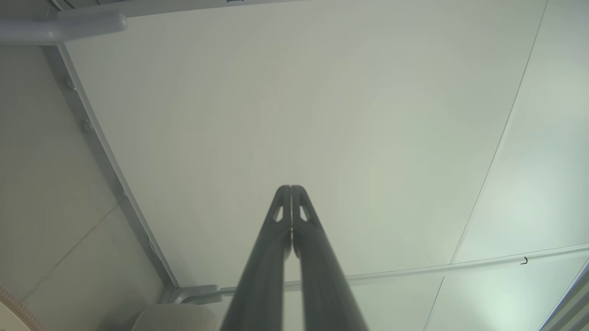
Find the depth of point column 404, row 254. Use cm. about 91.4 centimetres
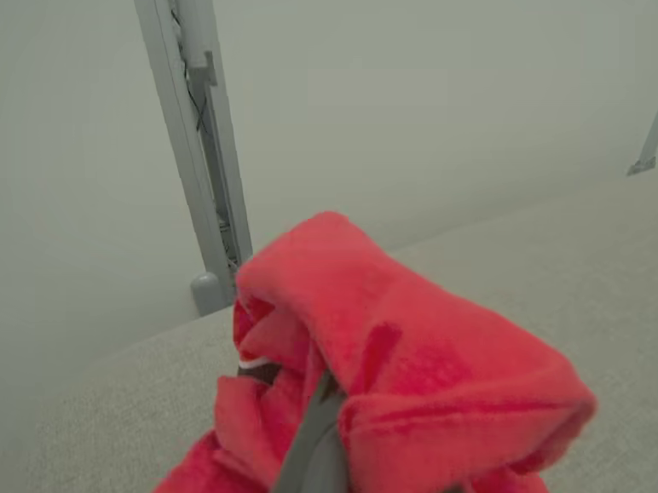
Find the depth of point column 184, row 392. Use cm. about 25.0 centimetres
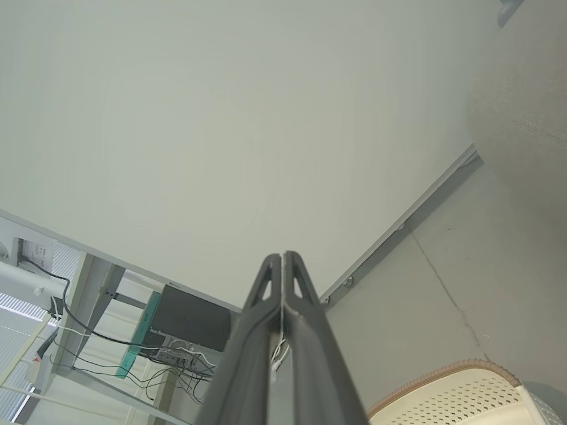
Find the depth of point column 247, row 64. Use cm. about 59.0 centimetres
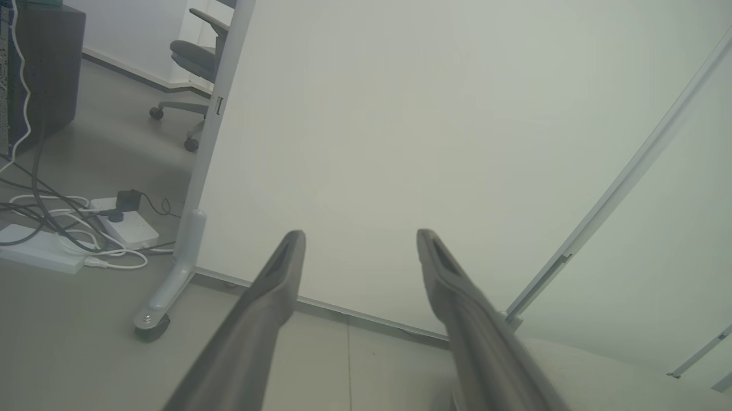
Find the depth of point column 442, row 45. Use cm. about 55.4 centimetres
